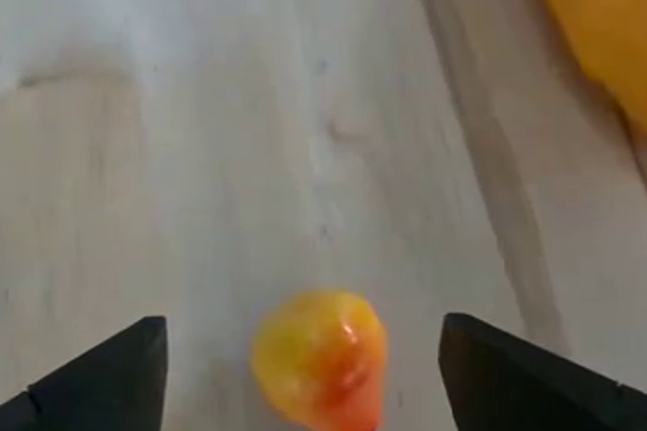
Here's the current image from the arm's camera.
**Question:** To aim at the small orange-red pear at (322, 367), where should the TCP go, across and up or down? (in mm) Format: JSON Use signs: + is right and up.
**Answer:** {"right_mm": 2, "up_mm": -10}

